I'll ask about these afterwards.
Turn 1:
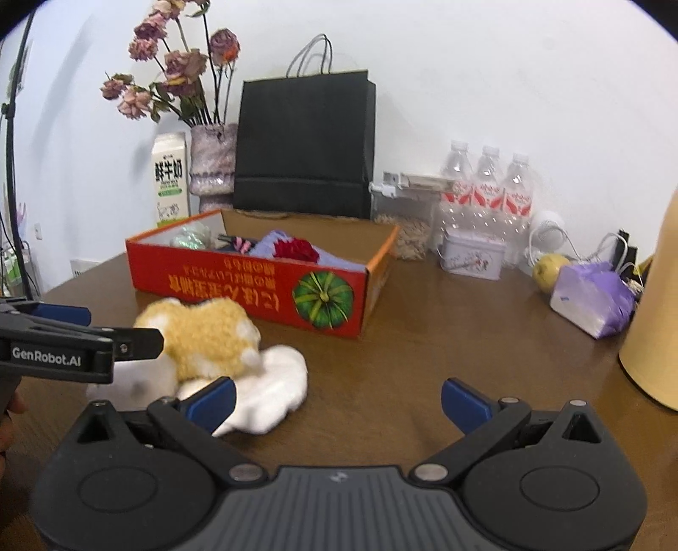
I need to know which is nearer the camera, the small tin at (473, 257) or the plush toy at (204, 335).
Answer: plush toy
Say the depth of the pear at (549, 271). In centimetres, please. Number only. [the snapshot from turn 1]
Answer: 40.6
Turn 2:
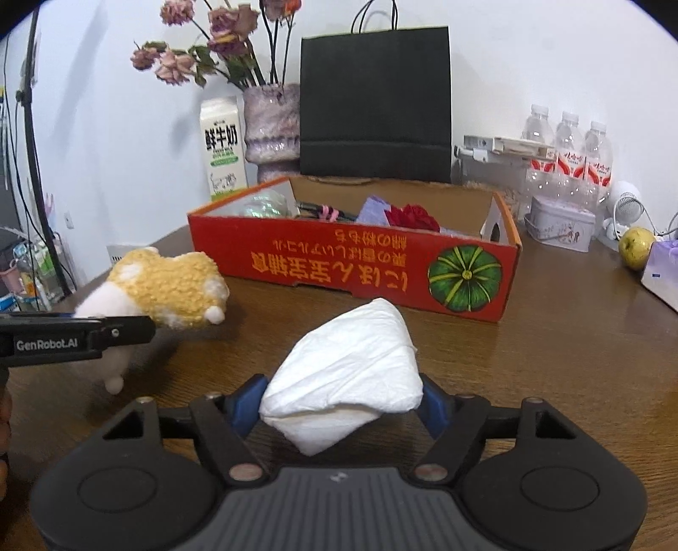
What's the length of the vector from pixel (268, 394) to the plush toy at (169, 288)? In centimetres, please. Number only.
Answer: 12.0
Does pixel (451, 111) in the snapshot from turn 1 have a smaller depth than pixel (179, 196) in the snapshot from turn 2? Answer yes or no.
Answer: Yes
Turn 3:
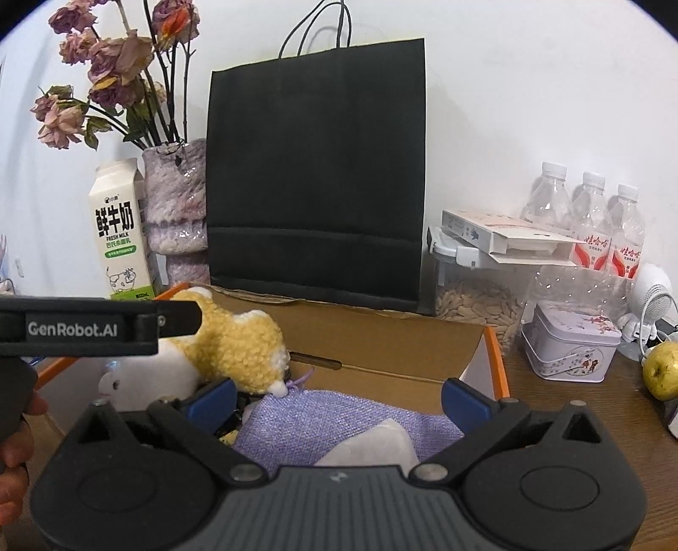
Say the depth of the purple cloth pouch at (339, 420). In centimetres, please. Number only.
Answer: 19.5
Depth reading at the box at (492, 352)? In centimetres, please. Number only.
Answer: 21.6
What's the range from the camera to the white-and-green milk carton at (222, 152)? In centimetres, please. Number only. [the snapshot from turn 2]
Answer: 49.1
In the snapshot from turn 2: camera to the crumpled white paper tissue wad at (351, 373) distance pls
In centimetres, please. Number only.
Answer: 12.4
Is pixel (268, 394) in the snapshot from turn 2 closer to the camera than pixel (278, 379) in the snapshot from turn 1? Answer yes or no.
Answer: Yes
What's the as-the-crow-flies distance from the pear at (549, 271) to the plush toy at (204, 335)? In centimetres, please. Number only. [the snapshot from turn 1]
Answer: 46.9
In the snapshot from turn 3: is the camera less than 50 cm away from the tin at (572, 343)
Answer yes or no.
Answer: Yes
